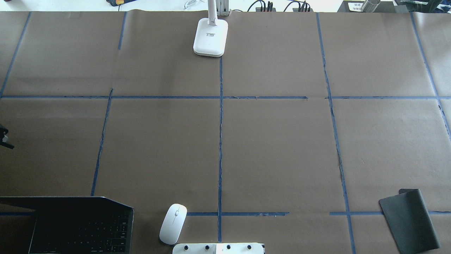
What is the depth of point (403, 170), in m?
0.809
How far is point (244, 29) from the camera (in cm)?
101.1
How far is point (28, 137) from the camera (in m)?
0.833
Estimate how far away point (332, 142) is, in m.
0.840
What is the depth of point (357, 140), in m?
0.846
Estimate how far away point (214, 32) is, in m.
0.973
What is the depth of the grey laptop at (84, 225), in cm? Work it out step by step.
Physical size ≈ 29.4 cm
Edge pixels: (34, 225), (133, 225)
Apparent size = 133 − 34 = 99 px
Focal length ≈ 250 px
Distance from the camera = focal length × physical size ÷ apparent size = 250 × 29.4 ÷ 99 = 74.2 cm
